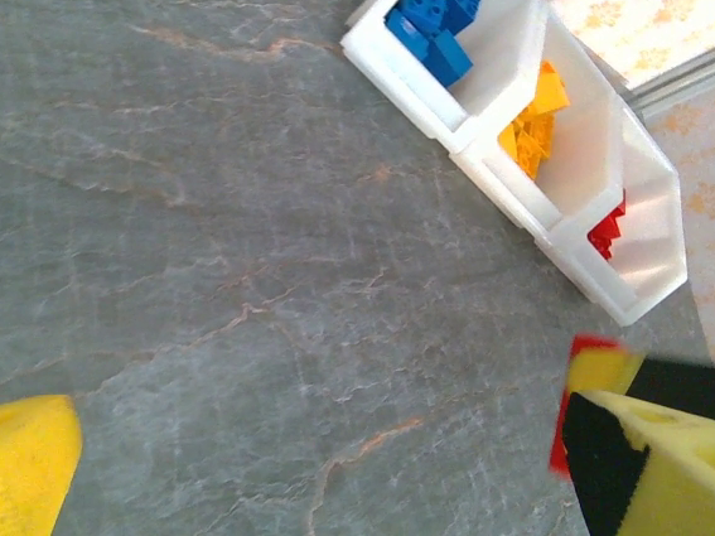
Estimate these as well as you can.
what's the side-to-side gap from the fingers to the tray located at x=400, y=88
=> 2.2 inches to the right
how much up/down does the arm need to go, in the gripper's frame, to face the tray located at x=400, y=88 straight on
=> 0.5 inches up
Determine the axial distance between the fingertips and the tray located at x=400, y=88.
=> 11.5 inches
